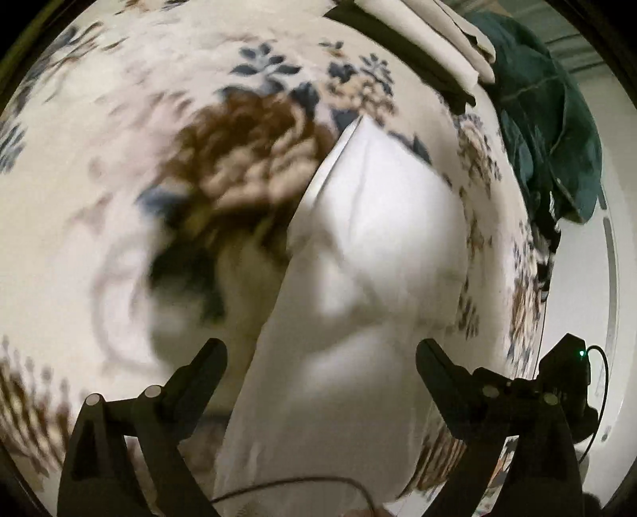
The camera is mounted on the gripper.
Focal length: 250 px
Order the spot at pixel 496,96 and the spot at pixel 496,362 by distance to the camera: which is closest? the spot at pixel 496,362
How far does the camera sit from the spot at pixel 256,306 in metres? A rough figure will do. 0.17 meters
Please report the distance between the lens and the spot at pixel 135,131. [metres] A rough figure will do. 0.13 meters
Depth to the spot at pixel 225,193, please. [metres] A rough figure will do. 0.16 meters
